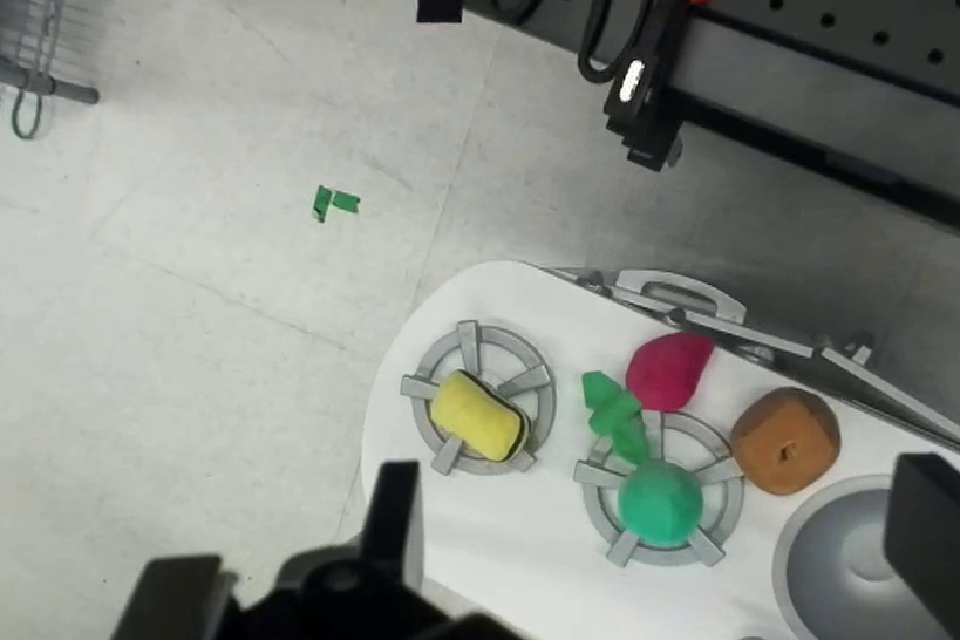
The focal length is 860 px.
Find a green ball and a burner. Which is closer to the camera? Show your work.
Green ball: at (659, 491), depth: about 68.8 cm
Burner: at (476, 345), depth: about 78.7 cm
Depths: 68.8 < 78.7
Closer: green ball
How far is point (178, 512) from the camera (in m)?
1.533
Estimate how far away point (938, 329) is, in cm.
110.8
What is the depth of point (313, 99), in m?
1.332
